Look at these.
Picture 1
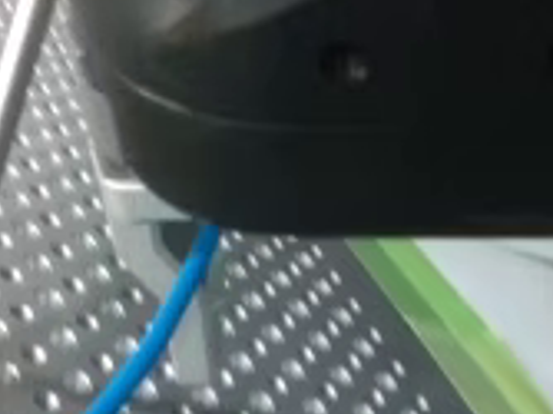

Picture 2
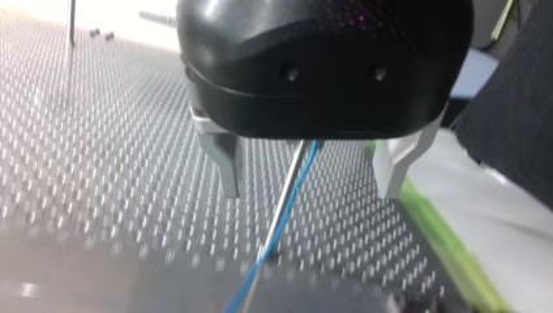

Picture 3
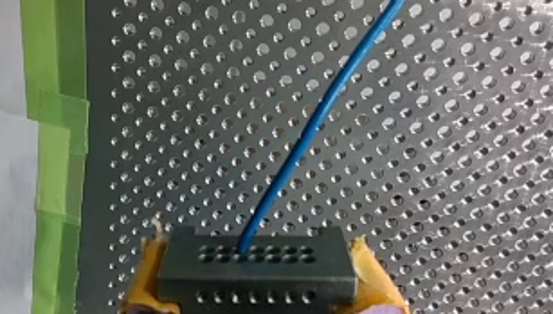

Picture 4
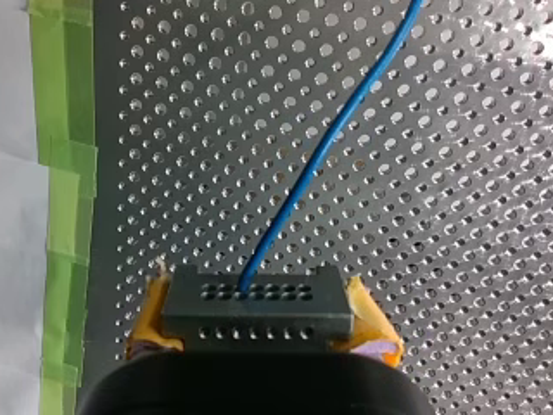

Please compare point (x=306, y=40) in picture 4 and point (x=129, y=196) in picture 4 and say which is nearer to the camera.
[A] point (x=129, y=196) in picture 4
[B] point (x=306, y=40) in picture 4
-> B
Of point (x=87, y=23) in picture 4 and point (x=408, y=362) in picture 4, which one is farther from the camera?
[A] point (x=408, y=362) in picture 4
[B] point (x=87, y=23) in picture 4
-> A
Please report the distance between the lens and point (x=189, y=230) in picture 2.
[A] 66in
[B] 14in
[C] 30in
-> B
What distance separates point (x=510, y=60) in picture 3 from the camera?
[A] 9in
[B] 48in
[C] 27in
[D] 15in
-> D
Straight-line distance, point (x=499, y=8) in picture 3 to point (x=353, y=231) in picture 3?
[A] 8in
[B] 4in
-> A
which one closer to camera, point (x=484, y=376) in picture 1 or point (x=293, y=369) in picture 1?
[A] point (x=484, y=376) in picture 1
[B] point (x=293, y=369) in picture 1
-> B
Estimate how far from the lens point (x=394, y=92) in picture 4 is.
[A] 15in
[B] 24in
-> A
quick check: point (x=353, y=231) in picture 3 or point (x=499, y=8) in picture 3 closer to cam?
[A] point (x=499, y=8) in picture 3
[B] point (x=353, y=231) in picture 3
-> A
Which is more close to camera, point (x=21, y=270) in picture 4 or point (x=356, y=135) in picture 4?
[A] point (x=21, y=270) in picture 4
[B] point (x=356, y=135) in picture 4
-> B
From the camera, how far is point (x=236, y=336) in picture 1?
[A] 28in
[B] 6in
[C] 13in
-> C
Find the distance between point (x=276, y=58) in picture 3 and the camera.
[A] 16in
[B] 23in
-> A
